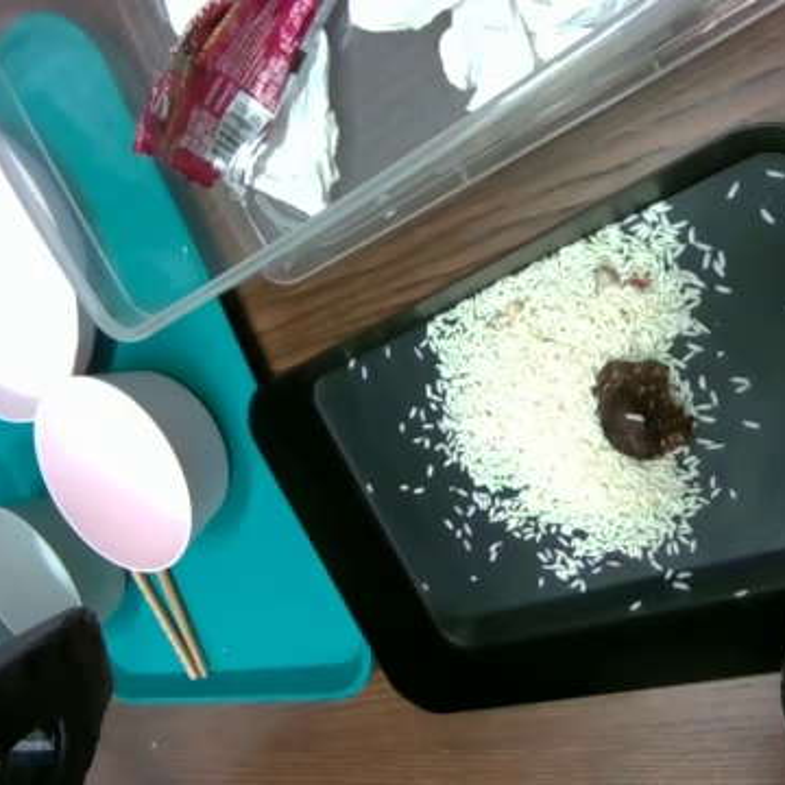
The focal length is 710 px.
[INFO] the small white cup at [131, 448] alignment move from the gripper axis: 7 in to the left and 5 in down
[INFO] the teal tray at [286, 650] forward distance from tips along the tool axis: 11 in
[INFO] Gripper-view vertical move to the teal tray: down
